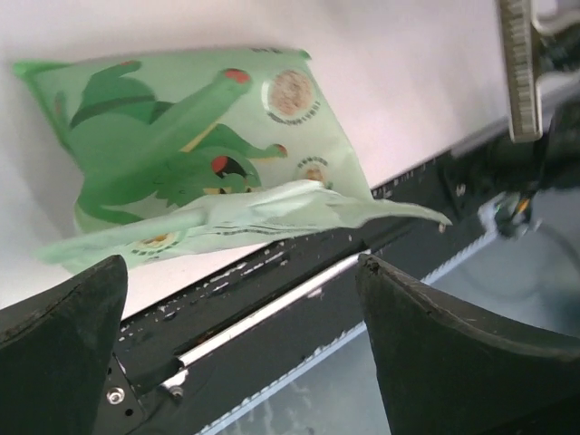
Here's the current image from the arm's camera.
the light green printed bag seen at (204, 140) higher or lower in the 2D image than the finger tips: higher
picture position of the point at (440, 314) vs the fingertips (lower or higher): lower
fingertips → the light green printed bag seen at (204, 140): 7.7 inches
